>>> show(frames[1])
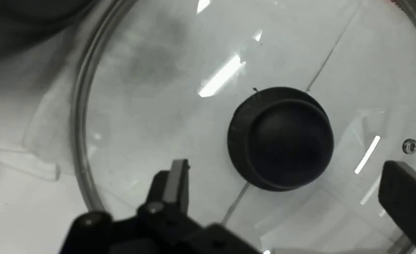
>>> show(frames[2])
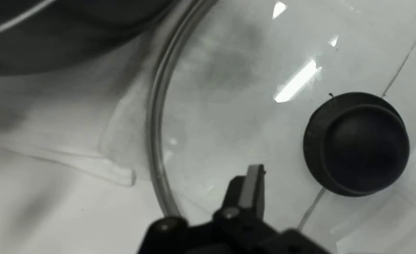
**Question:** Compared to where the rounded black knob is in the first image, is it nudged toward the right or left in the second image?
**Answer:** right

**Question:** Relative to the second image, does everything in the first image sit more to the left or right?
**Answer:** left

